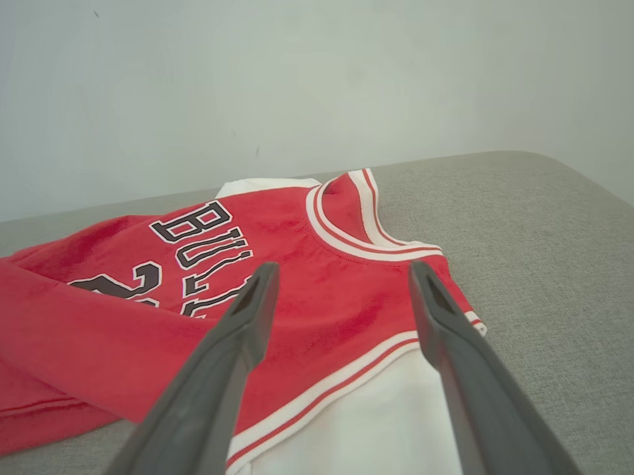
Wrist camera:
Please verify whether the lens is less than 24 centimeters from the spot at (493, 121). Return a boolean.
False
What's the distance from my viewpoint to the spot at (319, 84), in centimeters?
51.5 centimeters.
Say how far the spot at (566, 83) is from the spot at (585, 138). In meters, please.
0.116 meters.
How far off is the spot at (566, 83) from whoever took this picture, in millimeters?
482 millimeters.
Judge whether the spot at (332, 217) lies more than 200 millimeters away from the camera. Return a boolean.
True
